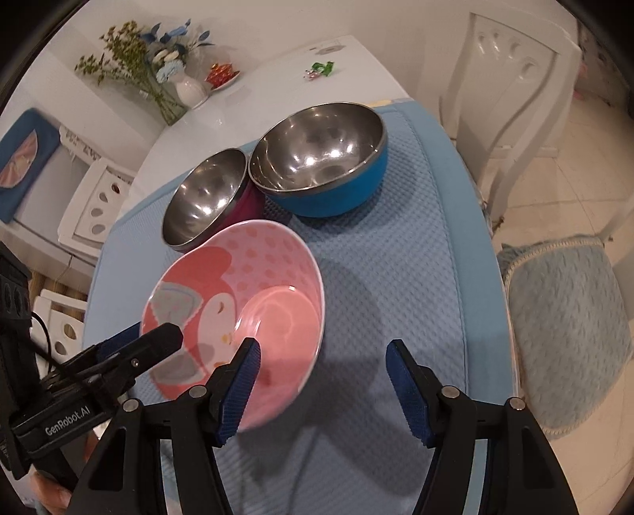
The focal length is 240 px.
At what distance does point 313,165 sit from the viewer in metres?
0.21

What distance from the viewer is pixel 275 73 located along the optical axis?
1.548ft

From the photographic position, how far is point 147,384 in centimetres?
23.3

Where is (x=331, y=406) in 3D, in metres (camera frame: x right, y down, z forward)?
(0.009, 0.091, 0.158)

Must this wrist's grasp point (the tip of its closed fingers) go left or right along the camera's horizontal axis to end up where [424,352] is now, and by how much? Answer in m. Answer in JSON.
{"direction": "right", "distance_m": 0.071}

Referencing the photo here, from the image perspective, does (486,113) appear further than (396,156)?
Yes

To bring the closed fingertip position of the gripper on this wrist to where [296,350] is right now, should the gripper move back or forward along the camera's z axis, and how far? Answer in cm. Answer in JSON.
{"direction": "forward", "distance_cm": 5.0}

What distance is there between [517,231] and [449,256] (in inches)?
40.47

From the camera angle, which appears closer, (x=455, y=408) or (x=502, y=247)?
(x=455, y=408)

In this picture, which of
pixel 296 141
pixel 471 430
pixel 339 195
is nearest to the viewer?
pixel 471 430

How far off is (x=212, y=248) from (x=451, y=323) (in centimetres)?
18.4

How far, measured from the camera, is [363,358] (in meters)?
0.16

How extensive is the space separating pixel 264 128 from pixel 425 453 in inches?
18.23

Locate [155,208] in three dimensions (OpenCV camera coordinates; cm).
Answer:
(-31.0, -13.6, 37.0)

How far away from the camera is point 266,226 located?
0.506 ft

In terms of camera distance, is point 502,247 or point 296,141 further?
point 502,247

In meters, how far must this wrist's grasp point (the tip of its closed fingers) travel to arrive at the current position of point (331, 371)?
0.05

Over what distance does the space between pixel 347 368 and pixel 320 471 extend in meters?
0.09

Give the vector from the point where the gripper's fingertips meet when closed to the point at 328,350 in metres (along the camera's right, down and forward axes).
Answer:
(0.006, 0.015, 0.045)

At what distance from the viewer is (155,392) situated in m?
0.22

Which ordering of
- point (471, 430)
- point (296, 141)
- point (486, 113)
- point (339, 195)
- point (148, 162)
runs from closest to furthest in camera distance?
1. point (471, 430)
2. point (339, 195)
3. point (296, 141)
4. point (486, 113)
5. point (148, 162)

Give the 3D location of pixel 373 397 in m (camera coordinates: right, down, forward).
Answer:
(0.038, 0.080, 0.151)

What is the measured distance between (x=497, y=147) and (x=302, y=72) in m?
0.48

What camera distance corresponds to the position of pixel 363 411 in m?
0.15

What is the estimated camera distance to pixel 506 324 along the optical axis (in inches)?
5.14

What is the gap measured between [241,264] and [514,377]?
224 millimetres

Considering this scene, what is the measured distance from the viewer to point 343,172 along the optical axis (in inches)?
7.96
